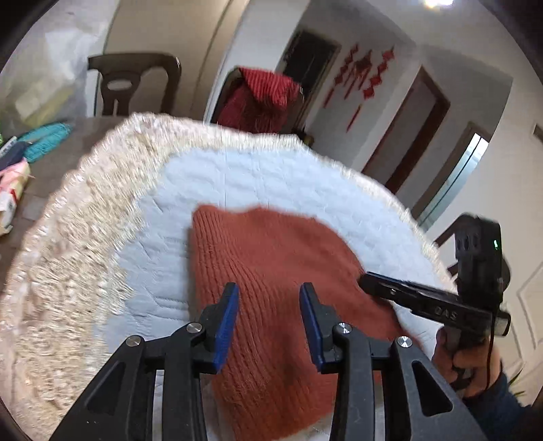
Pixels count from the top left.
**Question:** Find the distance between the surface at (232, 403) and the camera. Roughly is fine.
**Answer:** 9 cm

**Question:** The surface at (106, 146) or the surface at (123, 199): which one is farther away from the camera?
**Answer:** the surface at (106, 146)

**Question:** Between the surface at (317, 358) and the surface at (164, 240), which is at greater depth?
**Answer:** the surface at (164, 240)

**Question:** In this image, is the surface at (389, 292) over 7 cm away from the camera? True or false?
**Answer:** true

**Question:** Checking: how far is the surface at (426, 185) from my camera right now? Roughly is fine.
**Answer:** 229 cm

